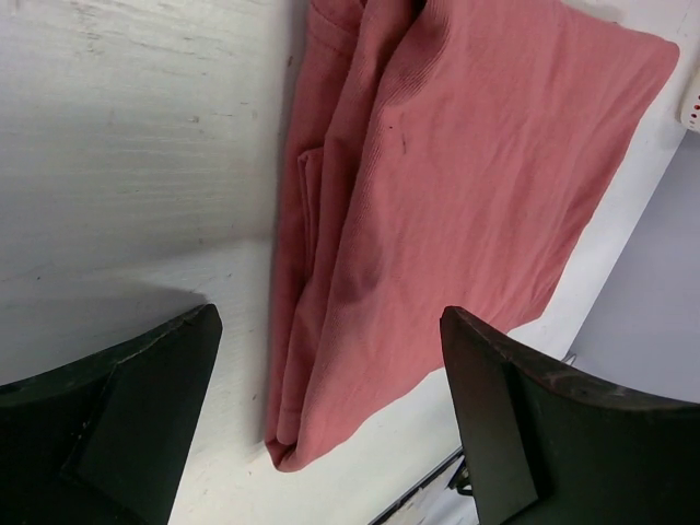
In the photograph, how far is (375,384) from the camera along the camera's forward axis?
19.9 cm

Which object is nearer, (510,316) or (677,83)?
(510,316)

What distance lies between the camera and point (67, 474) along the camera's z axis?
0.235ft

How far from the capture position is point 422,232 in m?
0.171

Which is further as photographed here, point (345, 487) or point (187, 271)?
point (345, 487)

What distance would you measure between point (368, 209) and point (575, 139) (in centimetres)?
16.8

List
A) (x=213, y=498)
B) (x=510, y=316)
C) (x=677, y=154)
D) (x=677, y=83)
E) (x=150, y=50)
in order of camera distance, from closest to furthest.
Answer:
(x=150, y=50) < (x=213, y=498) < (x=510, y=316) < (x=677, y=83) < (x=677, y=154)

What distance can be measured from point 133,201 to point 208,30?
0.049 m

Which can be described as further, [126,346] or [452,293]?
[452,293]

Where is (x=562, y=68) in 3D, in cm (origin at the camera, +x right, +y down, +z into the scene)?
(10.4, -9.4, 20.0)

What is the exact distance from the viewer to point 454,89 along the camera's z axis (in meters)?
0.152

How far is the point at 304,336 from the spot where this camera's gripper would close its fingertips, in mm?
26

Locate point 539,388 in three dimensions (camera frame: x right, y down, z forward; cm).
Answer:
(3.5, 2.2, 7.6)

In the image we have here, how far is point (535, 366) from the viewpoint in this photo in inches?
3.53

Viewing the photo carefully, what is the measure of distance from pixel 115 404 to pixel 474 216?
0.538 feet

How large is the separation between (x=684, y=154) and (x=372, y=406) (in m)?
0.670

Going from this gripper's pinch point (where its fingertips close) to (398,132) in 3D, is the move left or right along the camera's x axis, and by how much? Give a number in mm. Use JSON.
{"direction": "right", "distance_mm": 23}

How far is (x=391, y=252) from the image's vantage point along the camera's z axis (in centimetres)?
15.9

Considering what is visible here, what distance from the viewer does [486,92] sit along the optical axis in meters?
0.169

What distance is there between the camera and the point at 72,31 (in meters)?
0.091

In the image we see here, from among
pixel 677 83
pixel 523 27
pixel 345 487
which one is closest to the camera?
pixel 523 27

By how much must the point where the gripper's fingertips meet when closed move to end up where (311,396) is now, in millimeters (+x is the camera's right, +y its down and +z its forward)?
(-7, 36, 24)

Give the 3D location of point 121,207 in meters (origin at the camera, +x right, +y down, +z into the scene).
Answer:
(-0.059, -0.016, 0.115)

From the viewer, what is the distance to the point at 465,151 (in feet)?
0.564

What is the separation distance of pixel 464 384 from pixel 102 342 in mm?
108

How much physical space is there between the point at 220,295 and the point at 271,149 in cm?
5.4

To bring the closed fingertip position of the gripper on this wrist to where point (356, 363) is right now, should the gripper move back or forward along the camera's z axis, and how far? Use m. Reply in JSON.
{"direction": "forward", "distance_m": 0.026}
